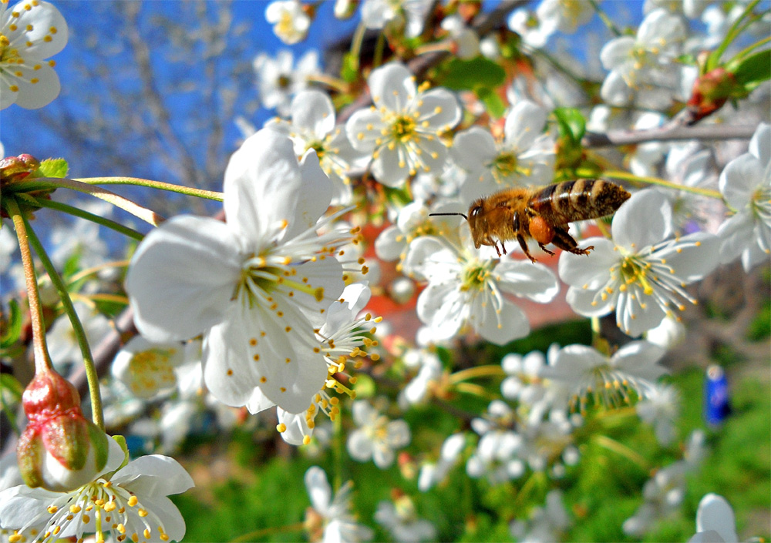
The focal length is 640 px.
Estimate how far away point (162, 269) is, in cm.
5.3
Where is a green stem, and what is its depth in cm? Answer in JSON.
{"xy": [75, 328], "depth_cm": 6.3}
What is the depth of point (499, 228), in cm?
8.5
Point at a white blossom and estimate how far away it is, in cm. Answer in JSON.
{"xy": [249, 279], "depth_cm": 5.9}
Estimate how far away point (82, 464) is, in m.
0.055
